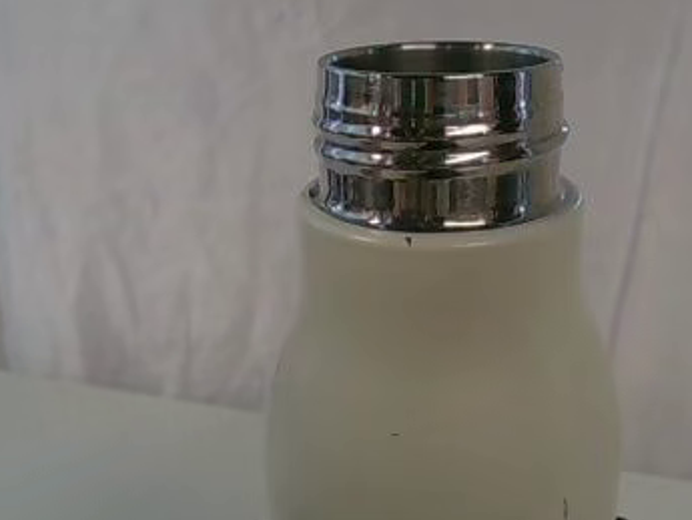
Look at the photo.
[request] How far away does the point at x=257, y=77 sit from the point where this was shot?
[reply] The camera is 567 mm from the point at x=257, y=77.
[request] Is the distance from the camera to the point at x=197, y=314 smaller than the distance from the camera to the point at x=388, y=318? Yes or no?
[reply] No.
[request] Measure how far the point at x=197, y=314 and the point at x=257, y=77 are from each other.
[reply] Somewhere around 200 mm.
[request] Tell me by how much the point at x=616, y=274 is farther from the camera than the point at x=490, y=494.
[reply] It's 375 mm farther away.
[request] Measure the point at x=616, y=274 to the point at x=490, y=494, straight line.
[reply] Around 406 mm.
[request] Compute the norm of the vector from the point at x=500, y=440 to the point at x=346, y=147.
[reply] Estimated: 52 mm.
